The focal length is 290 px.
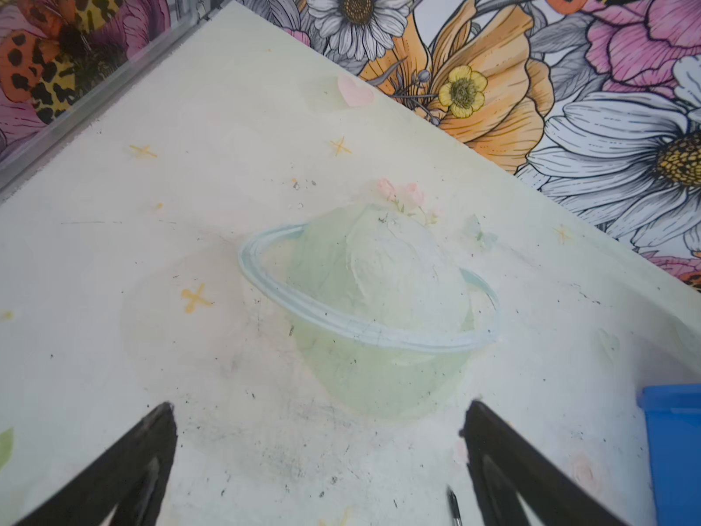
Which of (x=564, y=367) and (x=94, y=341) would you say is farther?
(x=564, y=367)

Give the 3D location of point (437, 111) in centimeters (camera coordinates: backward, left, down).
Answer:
(-42.4, -12.1, -20.1)

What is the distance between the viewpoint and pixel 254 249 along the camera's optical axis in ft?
0.82

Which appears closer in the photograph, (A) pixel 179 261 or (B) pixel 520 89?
(A) pixel 179 261

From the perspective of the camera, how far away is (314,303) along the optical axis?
0.26m

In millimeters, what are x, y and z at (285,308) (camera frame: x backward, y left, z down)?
(-244, 55, 36)

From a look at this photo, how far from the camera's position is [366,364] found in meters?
0.26

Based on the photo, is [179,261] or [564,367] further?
[564,367]

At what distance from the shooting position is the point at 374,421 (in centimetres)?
24.2

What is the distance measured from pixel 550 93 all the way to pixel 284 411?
17.11 inches

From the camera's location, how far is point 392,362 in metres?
0.27

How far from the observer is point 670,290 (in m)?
0.48

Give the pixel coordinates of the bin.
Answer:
(699,454)

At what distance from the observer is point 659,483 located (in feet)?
1.07

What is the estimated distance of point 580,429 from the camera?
318 millimetres

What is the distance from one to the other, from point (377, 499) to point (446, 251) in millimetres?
225

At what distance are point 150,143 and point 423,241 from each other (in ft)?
0.93

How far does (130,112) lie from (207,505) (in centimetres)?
30.3
